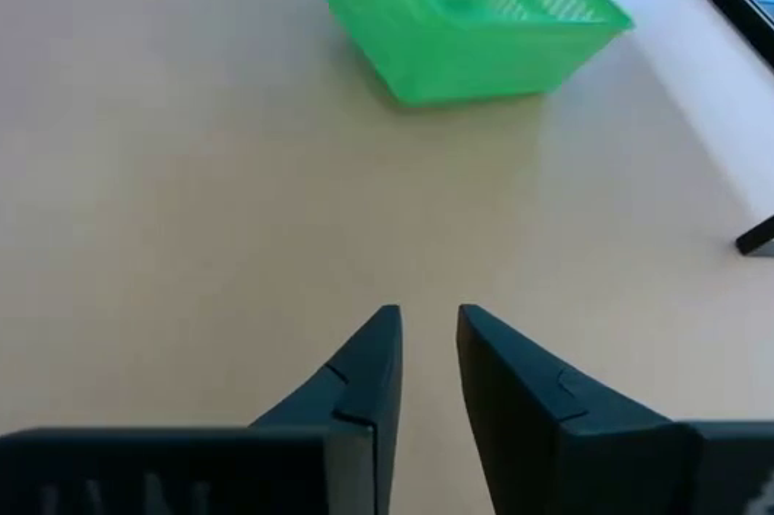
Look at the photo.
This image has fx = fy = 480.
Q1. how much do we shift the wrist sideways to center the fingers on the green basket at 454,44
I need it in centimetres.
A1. right 1.3 cm

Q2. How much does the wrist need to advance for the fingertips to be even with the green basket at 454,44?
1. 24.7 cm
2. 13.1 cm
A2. 2

